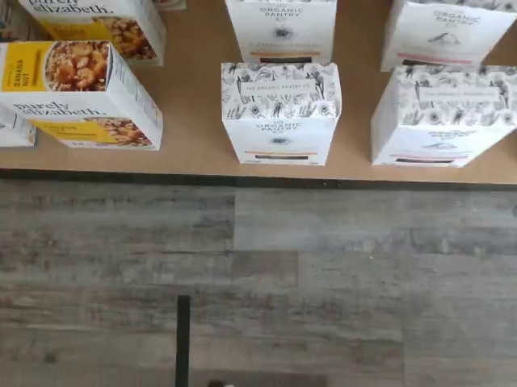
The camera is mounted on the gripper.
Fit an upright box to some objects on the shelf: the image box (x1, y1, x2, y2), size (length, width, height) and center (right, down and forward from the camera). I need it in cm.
white patterned box: [221, 63, 342, 165]; [12.2, 6.3, 19.2]; [3.0, -8.4, 59.3] cm

